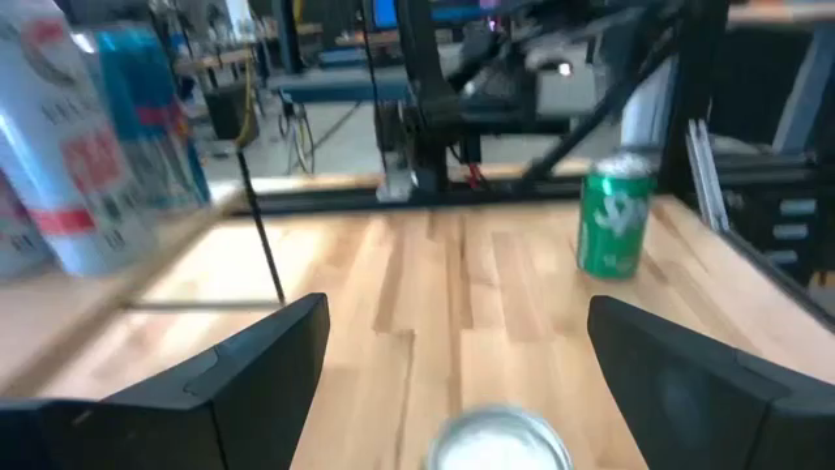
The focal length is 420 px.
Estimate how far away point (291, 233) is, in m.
0.623
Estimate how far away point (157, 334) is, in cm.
43.8
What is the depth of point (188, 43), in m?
4.377
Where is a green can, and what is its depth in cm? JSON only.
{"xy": [619, 187], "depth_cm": 39.9}
